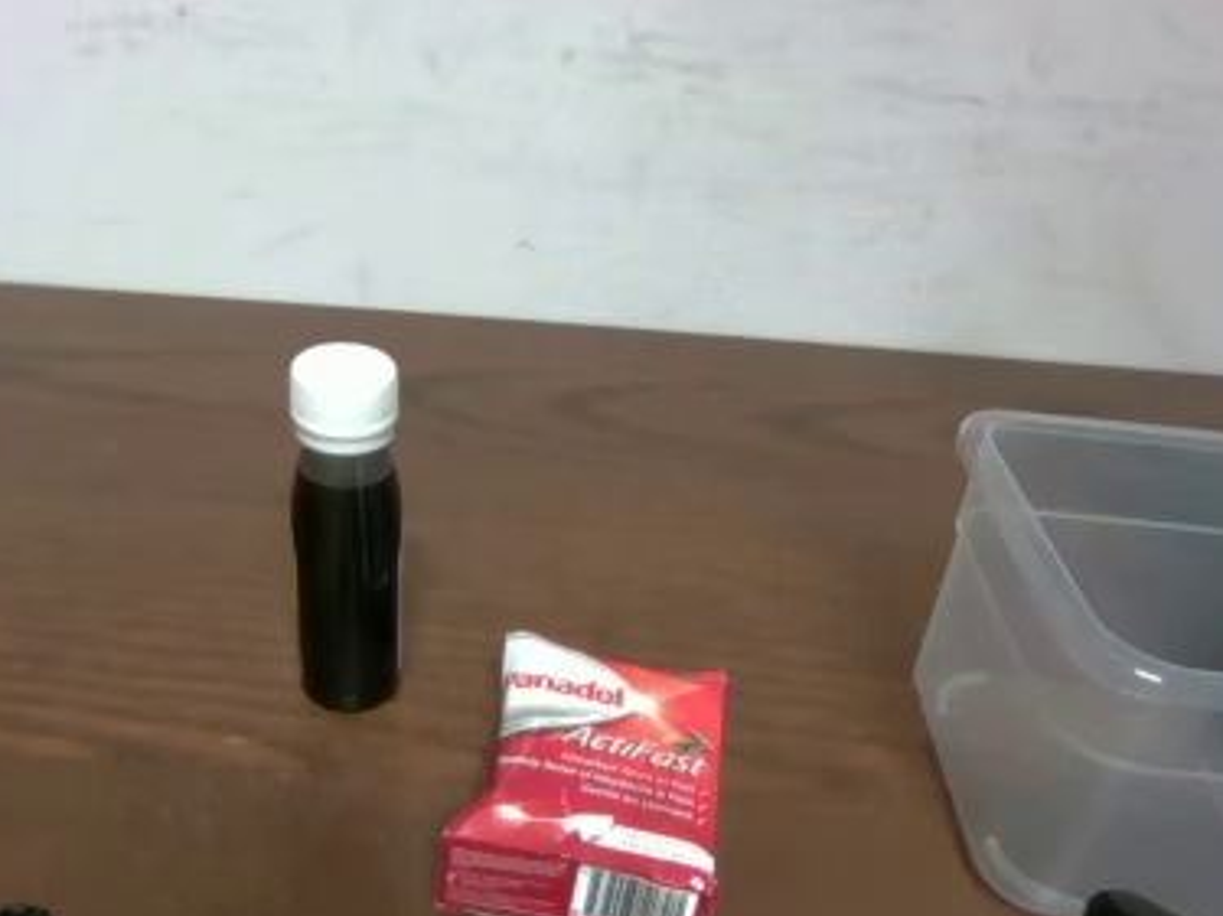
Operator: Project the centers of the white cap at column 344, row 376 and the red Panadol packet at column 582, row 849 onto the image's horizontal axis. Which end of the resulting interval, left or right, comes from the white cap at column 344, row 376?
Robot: Left
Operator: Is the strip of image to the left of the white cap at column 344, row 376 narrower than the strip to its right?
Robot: Yes
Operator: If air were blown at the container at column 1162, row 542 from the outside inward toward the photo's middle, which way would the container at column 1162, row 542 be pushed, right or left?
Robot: Left
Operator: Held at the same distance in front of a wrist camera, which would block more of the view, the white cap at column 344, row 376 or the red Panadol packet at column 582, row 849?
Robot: The red Panadol packet
